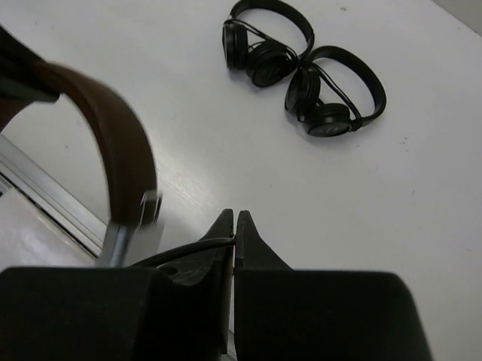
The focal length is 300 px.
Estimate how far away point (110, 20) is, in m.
0.485
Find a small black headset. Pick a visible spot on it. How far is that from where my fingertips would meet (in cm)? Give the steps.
Where the fingertips would meet: pixel (235, 216), depth ≈ 14.9 cm
Small black headset: pixel (268, 60), depth ≈ 42.8 cm
Forward = object depth - fingertip depth = 42.8 - 14.9 = 27.9 cm
Right of the fingertips ≈ 3.6 cm
Down from the fingertips ≈ -19.0 cm
Straight-line distance = sqrt(forward^2 + right^2 + down^2) = sqrt(27.9^2 + 3.6^2 + (-19.0)^2) = 33.9 cm
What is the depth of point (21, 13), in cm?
47.0
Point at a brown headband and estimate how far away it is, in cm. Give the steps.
Location: (117, 131)
Edge pixels: (71, 70), (152, 222)
Size in the image = sqrt((152 - 71)^2 + (222 - 70)^2) = 172 px
True size ≈ 9.1 cm
Distance from the camera = focal length * true size / size in the image = 300 * 9.1 / 172 = 15.9 cm
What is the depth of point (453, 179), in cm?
49.0
